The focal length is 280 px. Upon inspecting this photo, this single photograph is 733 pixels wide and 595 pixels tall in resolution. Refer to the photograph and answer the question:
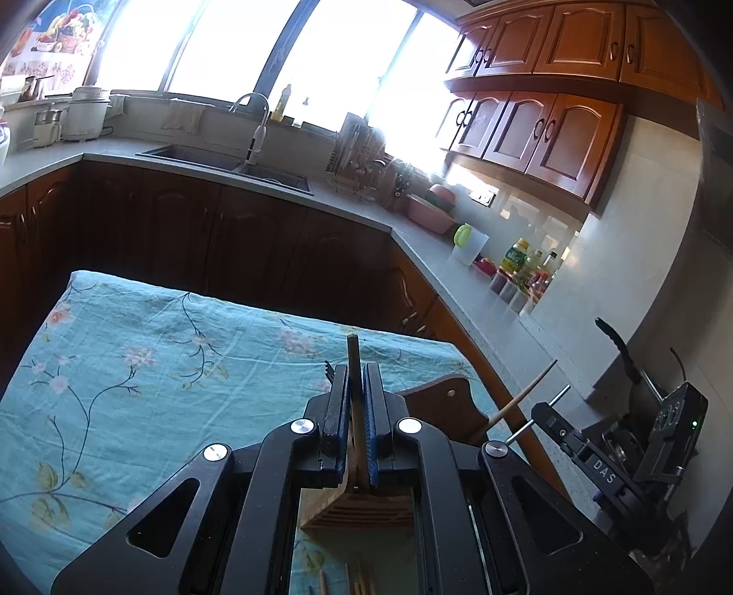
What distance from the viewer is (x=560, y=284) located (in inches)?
27.95

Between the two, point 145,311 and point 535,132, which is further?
point 535,132

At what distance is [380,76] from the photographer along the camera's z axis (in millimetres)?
1336

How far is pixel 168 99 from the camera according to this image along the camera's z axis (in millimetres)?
990

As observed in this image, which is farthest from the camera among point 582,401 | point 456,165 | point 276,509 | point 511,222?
point 456,165

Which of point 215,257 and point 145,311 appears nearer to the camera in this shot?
point 145,311

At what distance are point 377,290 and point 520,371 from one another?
0.700 meters

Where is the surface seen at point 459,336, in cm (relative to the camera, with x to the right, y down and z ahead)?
(27.1, 9.1, 67.8)

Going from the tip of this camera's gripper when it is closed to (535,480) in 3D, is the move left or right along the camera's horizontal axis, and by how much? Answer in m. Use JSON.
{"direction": "right", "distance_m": 0.045}

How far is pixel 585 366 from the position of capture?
571 millimetres

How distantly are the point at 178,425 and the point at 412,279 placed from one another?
2.699ft

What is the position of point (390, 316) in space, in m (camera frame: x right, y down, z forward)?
(0.136, 0.058, 1.012)

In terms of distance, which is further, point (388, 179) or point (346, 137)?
point (388, 179)

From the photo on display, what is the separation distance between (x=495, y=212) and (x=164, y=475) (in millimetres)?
1595

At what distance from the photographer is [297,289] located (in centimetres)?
122.3

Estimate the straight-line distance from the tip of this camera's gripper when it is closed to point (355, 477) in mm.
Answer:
73

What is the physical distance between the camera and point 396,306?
3.254 feet

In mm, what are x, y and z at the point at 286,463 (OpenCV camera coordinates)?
(-17, 41, 61)

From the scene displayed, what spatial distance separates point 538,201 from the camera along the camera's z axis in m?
1.053

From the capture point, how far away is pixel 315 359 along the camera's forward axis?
408mm

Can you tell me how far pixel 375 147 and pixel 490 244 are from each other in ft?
2.493

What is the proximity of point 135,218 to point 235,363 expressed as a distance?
0.985 metres

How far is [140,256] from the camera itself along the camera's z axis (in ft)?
3.126

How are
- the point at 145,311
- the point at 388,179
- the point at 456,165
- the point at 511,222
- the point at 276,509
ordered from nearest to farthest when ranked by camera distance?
the point at 276,509 < the point at 145,311 < the point at 511,222 < the point at 388,179 < the point at 456,165

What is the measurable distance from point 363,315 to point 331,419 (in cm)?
112.4

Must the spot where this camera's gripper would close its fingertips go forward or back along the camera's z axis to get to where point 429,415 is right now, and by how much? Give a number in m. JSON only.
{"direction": "forward", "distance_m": 0.066}

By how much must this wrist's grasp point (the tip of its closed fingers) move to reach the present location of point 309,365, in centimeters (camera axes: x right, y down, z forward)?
(-6.2, 5.7, 26.6)
